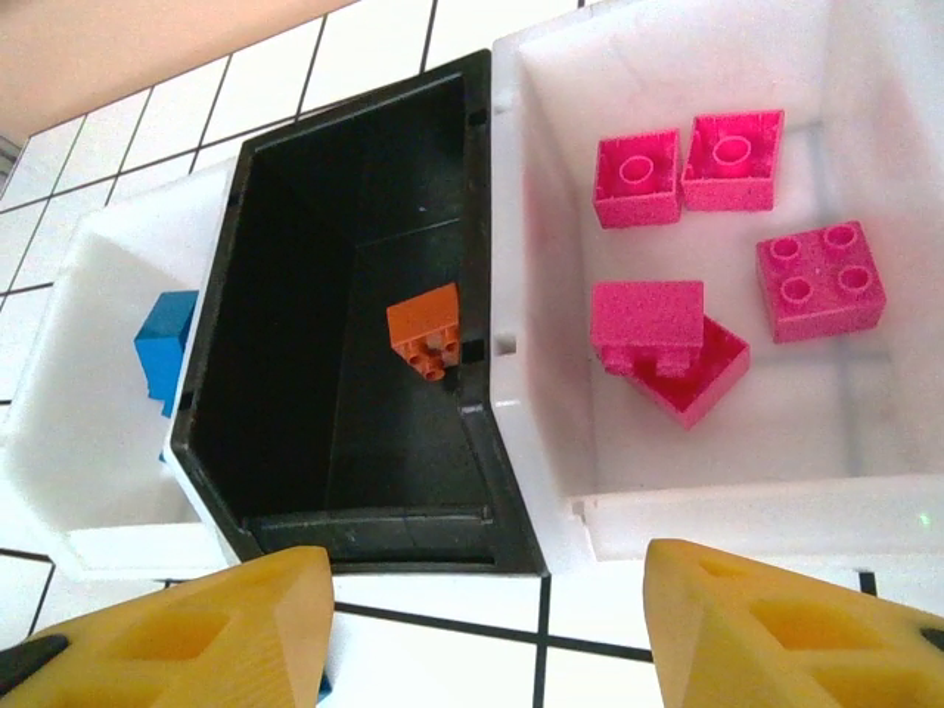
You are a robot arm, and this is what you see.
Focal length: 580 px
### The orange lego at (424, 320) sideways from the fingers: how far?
left 2.1 cm

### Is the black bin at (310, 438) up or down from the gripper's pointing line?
down

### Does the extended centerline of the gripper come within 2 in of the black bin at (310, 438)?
no

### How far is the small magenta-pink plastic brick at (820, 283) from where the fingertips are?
around 15.8 cm

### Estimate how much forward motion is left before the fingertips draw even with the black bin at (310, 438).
around 14.6 cm

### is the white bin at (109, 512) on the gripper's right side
no

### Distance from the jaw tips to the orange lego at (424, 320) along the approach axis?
around 14.7 cm

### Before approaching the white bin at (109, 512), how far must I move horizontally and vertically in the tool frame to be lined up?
left 18.5 cm; down 12.6 cm

